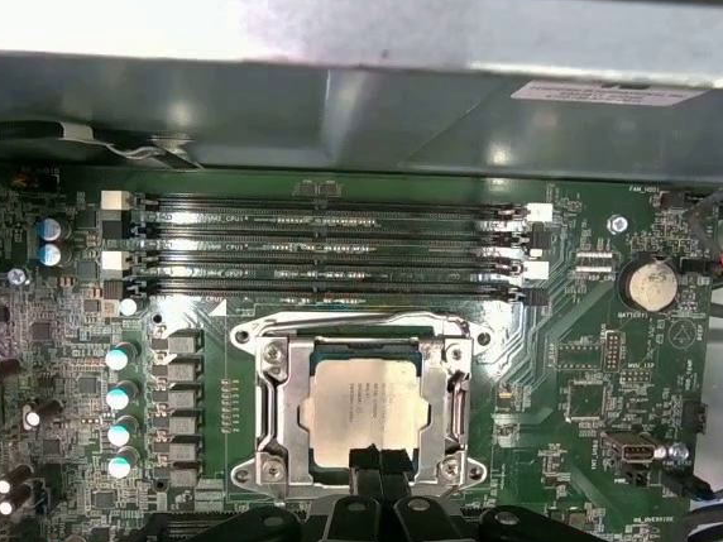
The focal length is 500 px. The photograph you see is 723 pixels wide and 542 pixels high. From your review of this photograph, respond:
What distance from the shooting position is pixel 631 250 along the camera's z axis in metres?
0.21

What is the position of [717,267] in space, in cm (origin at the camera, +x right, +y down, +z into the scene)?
(13.6, -0.1, 19.3)

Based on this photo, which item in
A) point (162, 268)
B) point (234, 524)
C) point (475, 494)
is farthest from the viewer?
point (475, 494)

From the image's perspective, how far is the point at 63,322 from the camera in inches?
7.33

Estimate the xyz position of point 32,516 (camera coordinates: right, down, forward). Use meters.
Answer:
(-0.130, 0.097, 0.190)

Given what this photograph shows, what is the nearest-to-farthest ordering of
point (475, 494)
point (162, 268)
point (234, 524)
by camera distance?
point (234, 524) → point (162, 268) → point (475, 494)

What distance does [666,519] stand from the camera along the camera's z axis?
21.8 cm

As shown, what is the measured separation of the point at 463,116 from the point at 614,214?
0.13m

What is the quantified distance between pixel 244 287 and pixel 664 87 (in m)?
0.16

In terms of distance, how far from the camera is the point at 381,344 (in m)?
0.19

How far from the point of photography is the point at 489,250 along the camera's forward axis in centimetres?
19.7

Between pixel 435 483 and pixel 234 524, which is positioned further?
pixel 435 483

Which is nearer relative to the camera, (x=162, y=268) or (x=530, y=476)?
(x=162, y=268)

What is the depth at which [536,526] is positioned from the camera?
0.346ft

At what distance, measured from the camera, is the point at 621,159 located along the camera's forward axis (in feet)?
0.51

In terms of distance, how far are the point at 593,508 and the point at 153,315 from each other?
20.1 centimetres

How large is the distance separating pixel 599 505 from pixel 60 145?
25.0 centimetres

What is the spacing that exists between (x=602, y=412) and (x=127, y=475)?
193 millimetres

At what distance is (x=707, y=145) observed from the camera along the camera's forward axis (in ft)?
0.43

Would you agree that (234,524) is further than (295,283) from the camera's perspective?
No

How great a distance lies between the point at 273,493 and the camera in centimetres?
19.8

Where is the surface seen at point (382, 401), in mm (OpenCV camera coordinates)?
(8, 50, 192)

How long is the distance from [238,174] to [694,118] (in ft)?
0.47
